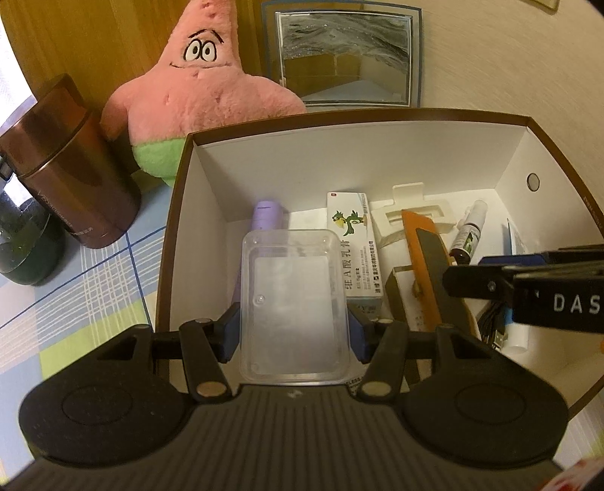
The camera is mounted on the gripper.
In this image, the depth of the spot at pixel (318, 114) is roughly 20 cm.
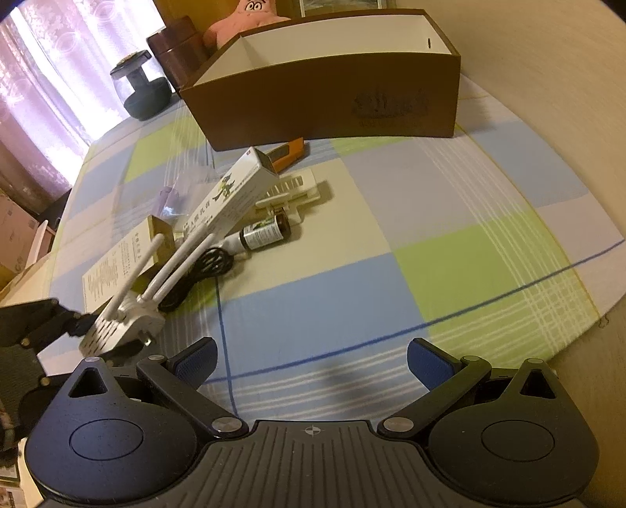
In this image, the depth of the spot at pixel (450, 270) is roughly 24 cm.
